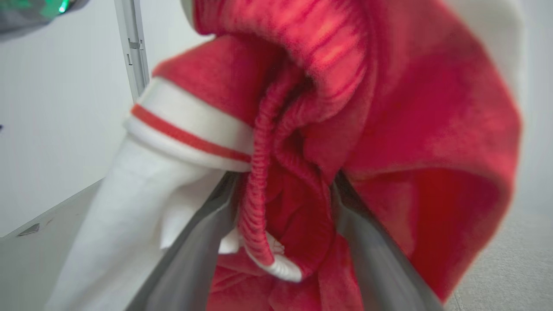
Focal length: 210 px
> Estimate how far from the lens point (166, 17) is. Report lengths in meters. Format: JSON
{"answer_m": 0.689}
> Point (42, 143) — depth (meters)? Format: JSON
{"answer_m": 0.515}
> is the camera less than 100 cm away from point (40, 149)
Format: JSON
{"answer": true}
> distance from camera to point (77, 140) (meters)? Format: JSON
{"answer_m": 0.597}
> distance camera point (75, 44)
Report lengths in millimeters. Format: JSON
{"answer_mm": 526}
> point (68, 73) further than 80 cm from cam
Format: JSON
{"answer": false}
